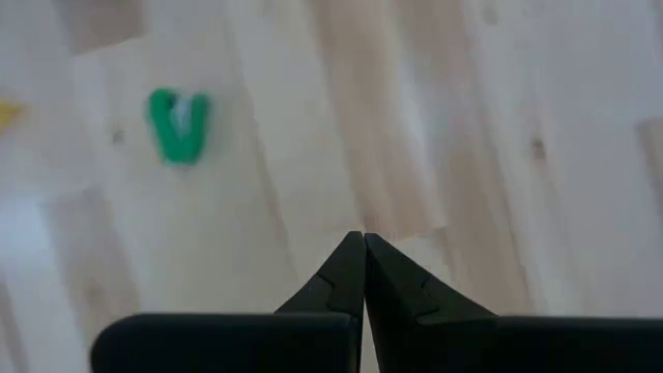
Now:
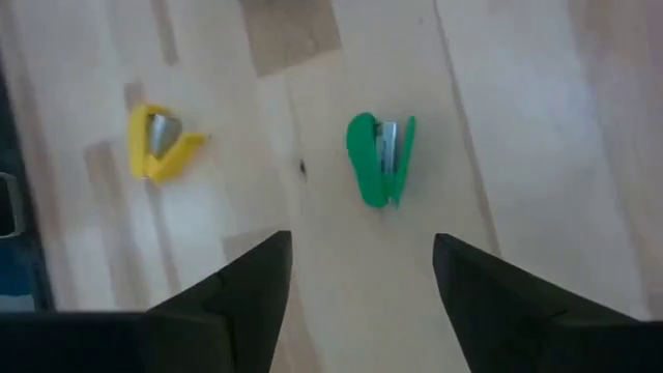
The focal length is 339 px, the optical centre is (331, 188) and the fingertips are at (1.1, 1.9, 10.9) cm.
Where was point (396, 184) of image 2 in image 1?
[187, 146]
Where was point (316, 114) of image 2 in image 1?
[126, 89]
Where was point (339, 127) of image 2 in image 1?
[143, 99]
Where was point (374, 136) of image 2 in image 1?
[168, 108]
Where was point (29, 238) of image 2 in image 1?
out of view
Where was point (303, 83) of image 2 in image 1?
[113, 62]
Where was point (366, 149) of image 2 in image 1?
[160, 118]
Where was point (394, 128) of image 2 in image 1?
[188, 104]
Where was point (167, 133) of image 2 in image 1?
out of view
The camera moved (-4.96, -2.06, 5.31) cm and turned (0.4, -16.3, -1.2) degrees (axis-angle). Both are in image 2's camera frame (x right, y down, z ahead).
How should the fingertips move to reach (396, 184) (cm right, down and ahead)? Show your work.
Same point in image 1: (187, 146)
Lens distortion: small
With the camera's turn undone = (187, 146) rotated by (-0.4, 16.3, 1.2) degrees = (292, 150)
Shift in x = 292 - 396 = -104 px
Pixels from centre = 292 - 331 = -39 px
Depth = (focal length * move right - pixels from centre * move ahead) / shift = (339 * (-4.96) - (-39) * 5.31) / (-104) = (-1681.44 - (-207.09)) / (-104) = -1474.35 / (-104) = 14.2 cm
Right of the camera = (x - centre x) * depth / focal length = (396 - 331) * 14.2 / 339 = 2.7 cm
Down from the camera = (y - centre y) * depth / focal length = (184 - 188) * 14.2 / 339 = -0.2 cm
From the fingertips = (right, down, depth) - fingertips = (2.7, -0.2, 14.2) - (1.1, 1.9, 10.9) = (1.6, -2.1, 3.3) cm
Is that point where the fingertips would close? no
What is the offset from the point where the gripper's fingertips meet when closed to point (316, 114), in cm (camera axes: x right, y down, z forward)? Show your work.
Same point in image 1: (126, 89)
Lens distortion: small
With the camera's turn undone = (126, 89) rotated by (-0.4, 16.3, 1.2) degrees = (243, 100)
Shift in x = 243 - 316 = -73 px
Pixels from centre = 243 - 331 = -88 px
Depth = (focal length * move right - pixels from centre * move ahead) / shift = (339 * (-4.96) - (-88) * 5.31) / (-73) = (-1681.44 - (-467.28)) / (-73) = -1214.16 / (-73) = 16.6 cm
Right of the camera = (x - centre x) * depth / focal length = (316 - 331) * 16.6 / 339 = -0.7 cm
Down from the camera = (y - centre y) * depth / focal length = (114 - 188) * 16.6 / 339 = -3.6 cm
From the fingertips = (right, down, depth) - fingertips = (-0.7, -3.6, 16.6) - (1.1, 1.9, 10.9) = (-1.8, -5.5, 5.7) cm
Is that point where the fingertips would close? no
